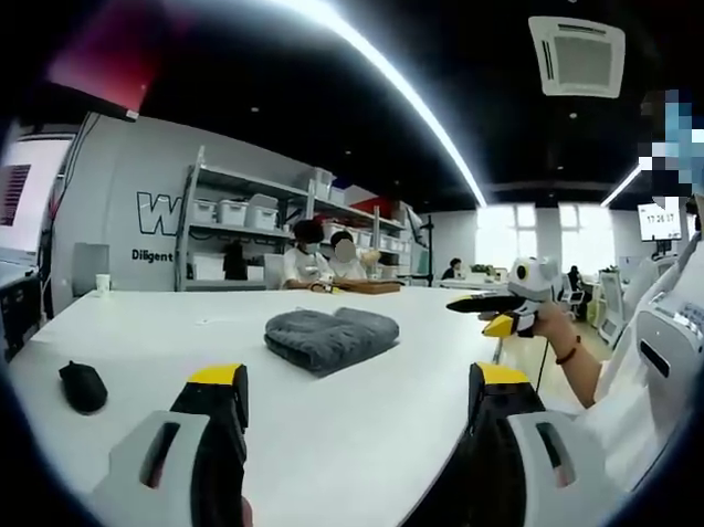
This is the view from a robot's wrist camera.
How far away from the viewer does the grey folded towel @ (331, 335) sit, in cm? Round it. Write numbers in words.
Thirty-seven centimetres

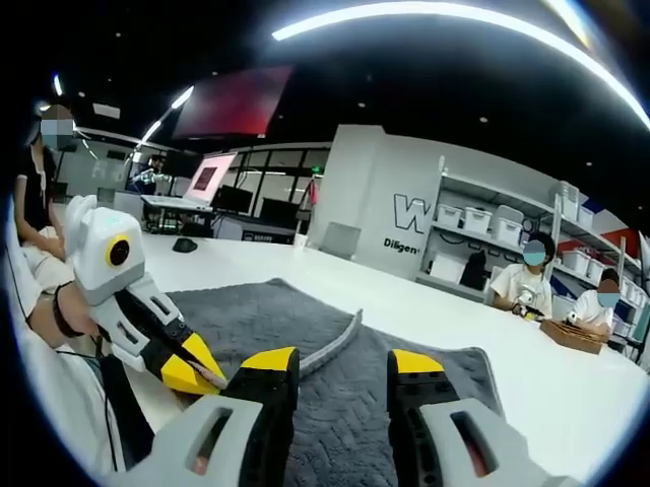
How far away from the viewer does the towel @ (305, 396) sit, in cm? Round it. Write numbers in words.
Seventeen centimetres

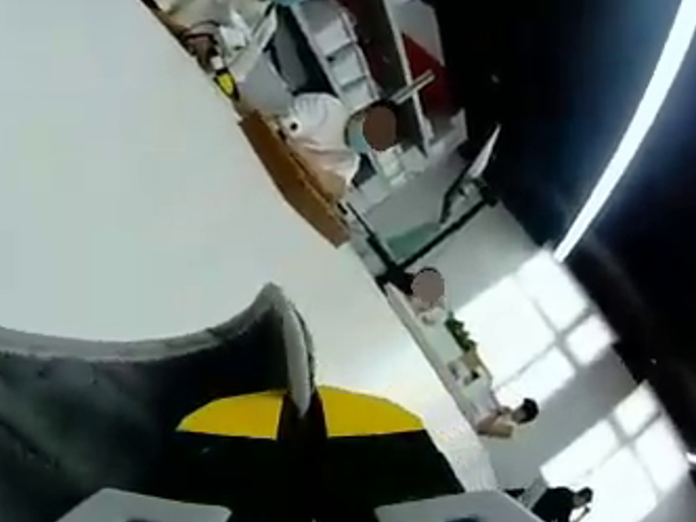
How far away from the viewer does the surface at (78, 114) sit, in cm? Round it. Write numbers in words.
Twenty-two centimetres

